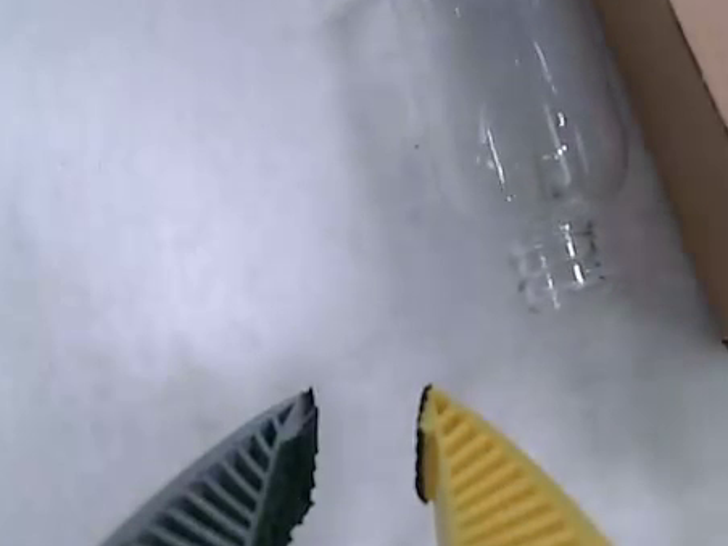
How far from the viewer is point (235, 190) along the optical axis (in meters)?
0.213

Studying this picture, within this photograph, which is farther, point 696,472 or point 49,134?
point 49,134

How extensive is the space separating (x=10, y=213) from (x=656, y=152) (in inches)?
7.41

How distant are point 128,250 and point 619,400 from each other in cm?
14.2

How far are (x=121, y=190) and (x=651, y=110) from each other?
0.150 metres

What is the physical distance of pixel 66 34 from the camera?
0.247m

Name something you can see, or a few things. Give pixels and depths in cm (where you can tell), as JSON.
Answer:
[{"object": "uncapped clear bottle", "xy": [517, 113]}, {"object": "white table", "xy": [100, 161], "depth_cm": 22.7}]

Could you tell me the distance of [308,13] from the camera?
22.8 centimetres

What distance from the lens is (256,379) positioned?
7.59 inches

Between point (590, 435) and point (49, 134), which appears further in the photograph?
point (49, 134)

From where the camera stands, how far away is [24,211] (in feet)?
0.746

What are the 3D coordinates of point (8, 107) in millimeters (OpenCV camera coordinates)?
(-116, -54, 243)

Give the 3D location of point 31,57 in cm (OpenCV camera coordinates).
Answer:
(-11.0, -7.1, 24.8)

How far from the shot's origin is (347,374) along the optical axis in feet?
0.616

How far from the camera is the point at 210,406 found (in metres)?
0.193

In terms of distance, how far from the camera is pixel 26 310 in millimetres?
216

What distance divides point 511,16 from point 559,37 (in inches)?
0.62
